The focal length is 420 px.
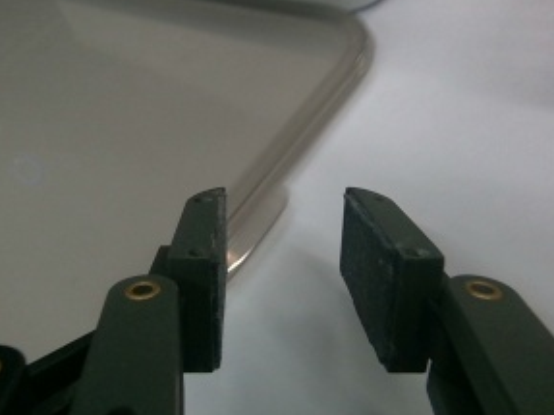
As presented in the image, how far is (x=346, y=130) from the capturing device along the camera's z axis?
0.154m

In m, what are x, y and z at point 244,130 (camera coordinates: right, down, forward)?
(-0.013, -0.029, 0.159)

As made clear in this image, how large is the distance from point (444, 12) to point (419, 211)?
11.0 centimetres

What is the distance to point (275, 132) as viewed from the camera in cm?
15.5

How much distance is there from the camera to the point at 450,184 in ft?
0.435

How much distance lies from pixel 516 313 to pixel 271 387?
6.2 centimetres

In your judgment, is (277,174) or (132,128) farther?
(132,128)

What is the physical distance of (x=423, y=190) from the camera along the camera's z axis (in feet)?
0.435

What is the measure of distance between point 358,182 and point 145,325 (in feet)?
0.311

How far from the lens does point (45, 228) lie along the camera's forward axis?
147 mm

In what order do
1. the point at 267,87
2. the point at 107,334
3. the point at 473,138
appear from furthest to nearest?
the point at 267,87
the point at 473,138
the point at 107,334

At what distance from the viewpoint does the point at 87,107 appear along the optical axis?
18.8cm

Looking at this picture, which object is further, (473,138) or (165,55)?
(165,55)

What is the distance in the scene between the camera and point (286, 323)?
114mm

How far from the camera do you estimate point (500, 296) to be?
0.228ft

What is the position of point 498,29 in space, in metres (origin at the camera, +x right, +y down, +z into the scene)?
(0.090, -0.072, 0.174)

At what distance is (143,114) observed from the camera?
6.96 inches

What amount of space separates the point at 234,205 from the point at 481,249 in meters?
0.073

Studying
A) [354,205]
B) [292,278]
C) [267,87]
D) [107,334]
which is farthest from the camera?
[267,87]

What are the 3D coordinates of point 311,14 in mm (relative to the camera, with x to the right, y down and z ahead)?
(16, -90, 195)

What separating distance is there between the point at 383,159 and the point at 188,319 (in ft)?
0.305

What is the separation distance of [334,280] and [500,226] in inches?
1.93

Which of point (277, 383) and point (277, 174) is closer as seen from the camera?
point (277, 383)
